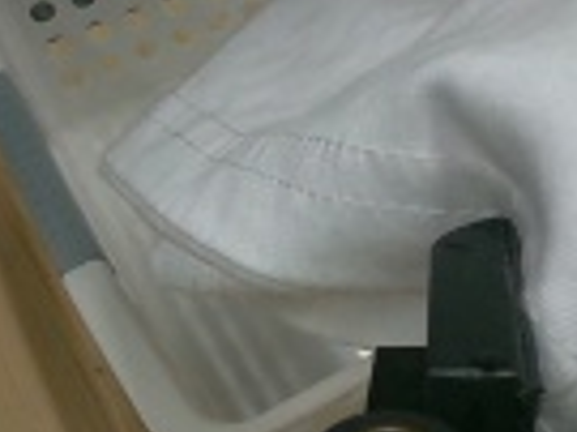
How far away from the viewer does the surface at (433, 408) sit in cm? 7.5 cm.
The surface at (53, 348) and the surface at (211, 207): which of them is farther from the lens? The surface at (53, 348).
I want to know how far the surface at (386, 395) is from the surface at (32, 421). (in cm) 25.0 cm.
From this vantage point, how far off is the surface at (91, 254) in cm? 24.0 cm.
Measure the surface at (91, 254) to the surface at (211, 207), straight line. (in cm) 11.2 cm.
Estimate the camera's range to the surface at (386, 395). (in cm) 8.2 cm.
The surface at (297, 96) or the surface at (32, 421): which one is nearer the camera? The surface at (297, 96).
